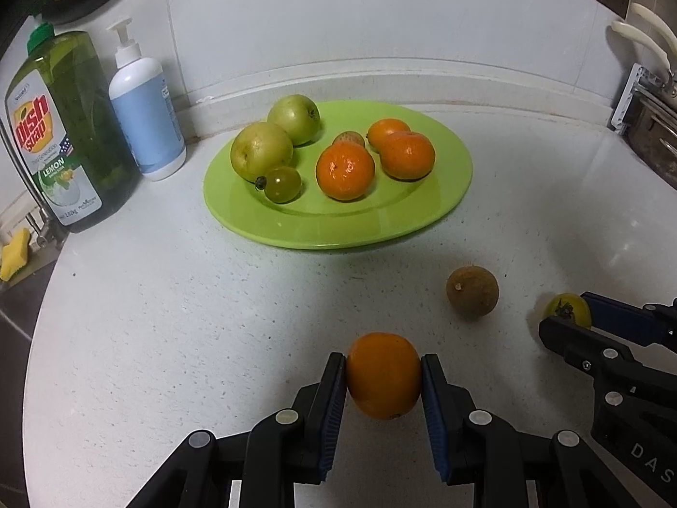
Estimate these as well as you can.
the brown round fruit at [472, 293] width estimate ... 0.028 m.
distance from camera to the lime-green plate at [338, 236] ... 0.168 m.
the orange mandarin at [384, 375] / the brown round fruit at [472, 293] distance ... 0.070 m.
